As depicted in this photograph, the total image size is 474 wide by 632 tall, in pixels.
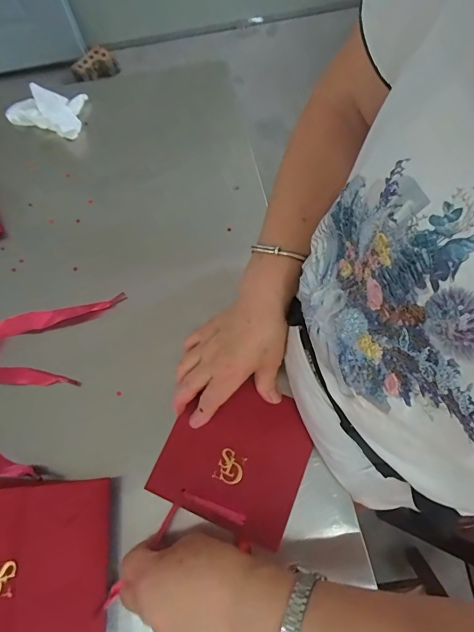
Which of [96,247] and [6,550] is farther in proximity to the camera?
[96,247]

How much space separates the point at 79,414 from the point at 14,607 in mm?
193

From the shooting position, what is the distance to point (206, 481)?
0.384 meters

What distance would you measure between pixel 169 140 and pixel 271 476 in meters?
0.483

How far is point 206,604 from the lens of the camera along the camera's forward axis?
0.286 m

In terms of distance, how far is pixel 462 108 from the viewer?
0.564 ft

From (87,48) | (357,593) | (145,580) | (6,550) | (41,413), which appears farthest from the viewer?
(87,48)

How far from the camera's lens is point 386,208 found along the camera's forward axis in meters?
0.209

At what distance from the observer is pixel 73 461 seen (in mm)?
461

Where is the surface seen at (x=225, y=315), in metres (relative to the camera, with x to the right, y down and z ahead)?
(-0.011, 0.000, 0.390)

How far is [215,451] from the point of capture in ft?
1.297

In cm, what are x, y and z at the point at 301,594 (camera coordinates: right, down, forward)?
(4.5, 19.4, 26.9)

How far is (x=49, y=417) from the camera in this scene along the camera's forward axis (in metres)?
0.467

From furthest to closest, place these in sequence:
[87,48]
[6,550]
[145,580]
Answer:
[87,48]
[6,550]
[145,580]

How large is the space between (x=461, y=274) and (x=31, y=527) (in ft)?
1.277

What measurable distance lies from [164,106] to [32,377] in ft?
1.377

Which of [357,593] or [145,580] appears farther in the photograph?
[145,580]

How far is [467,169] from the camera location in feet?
0.575

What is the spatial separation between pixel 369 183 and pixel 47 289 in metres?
0.409

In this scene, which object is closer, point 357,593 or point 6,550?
point 357,593

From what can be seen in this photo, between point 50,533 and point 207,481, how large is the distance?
0.144 m

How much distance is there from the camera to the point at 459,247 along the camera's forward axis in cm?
17.9

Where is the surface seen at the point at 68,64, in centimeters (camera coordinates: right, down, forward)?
(-71.7, -107.5, 166.8)
